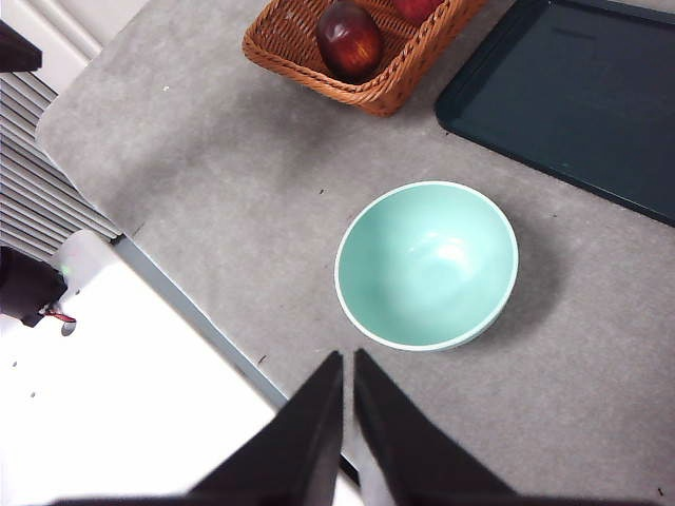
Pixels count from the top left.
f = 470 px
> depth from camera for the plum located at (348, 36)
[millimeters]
Close to 419 millimeters.
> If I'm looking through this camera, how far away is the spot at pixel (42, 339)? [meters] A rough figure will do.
I'd say 0.50 meters.
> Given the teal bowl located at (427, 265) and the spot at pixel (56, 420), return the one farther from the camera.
The spot at pixel (56, 420) lies farther out.
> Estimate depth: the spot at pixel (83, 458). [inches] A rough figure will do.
16 inches, roughly.
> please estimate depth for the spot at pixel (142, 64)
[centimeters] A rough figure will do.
Looks like 64 centimeters.
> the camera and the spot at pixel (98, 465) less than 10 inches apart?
no
